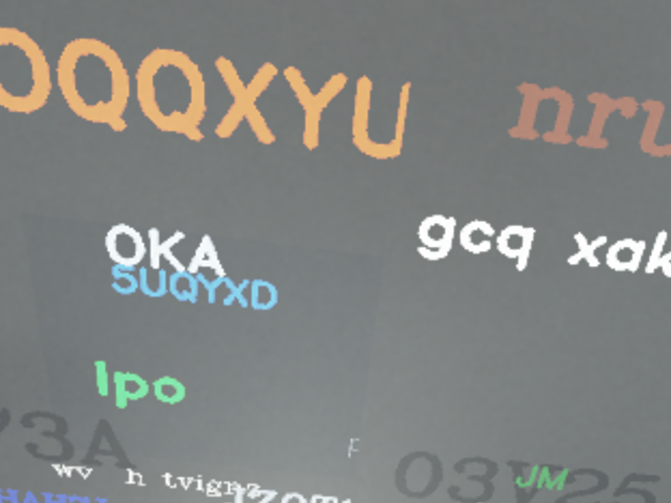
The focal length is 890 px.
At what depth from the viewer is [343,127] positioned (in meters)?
0.125

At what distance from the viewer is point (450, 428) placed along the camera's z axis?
0.501 ft

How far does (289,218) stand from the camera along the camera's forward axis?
0.436 feet

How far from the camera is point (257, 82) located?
0.123 m

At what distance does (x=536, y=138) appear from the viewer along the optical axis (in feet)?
0.404
